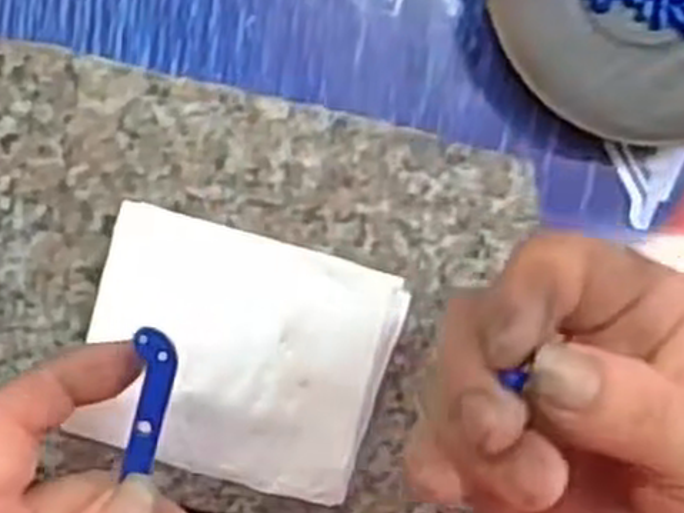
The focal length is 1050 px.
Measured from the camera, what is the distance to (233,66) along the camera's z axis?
0.351m

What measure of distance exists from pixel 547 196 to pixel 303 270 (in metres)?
0.095

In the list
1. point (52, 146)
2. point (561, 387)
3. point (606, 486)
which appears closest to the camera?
point (561, 387)

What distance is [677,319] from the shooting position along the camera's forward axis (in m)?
0.267

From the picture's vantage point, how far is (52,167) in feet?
1.049

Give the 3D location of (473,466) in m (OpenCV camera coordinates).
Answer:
(0.030, 0.048, 0.242)

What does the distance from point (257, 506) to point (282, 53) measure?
14.9cm

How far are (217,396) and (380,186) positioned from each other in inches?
3.30

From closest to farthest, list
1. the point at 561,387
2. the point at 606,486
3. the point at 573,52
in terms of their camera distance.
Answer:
the point at 561,387 → the point at 606,486 → the point at 573,52

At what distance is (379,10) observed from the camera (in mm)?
361

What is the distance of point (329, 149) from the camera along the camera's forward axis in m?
0.334

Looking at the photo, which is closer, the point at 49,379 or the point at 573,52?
the point at 49,379

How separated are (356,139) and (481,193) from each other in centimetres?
4.4

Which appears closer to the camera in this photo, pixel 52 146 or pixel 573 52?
pixel 52 146

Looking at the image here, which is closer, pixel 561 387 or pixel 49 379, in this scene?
pixel 561 387

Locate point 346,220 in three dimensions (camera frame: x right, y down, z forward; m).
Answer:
(0.001, -0.011, 0.337)

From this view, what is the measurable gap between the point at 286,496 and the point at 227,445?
26mm

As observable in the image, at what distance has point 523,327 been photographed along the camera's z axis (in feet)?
0.754

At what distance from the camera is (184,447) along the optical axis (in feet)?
1.084

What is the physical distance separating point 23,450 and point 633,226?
8.65 inches

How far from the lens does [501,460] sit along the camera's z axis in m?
0.237

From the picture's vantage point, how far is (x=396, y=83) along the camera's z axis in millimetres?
363

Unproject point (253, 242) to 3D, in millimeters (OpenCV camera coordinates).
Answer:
(-28, -4, 327)
